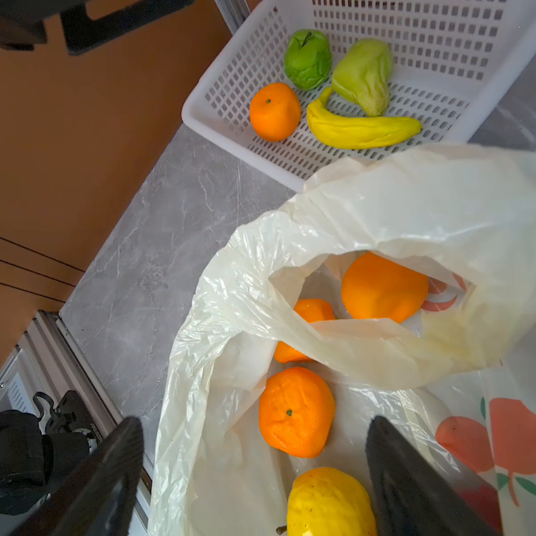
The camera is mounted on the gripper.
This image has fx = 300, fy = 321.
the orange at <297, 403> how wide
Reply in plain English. Probably around 2.7 inches.
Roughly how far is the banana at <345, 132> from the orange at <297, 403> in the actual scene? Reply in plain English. About 12.0 inches.
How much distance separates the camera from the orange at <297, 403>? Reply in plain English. About 10.9 inches from the camera.
